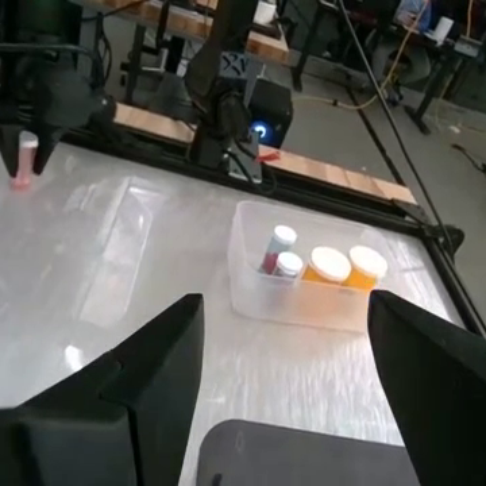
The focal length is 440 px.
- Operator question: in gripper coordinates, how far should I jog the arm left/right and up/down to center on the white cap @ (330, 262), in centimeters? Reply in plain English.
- Shift 6.7 cm to the right and 12.1 cm down.
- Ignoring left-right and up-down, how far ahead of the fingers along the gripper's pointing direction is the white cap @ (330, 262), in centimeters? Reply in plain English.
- Approximately 31.7 cm.
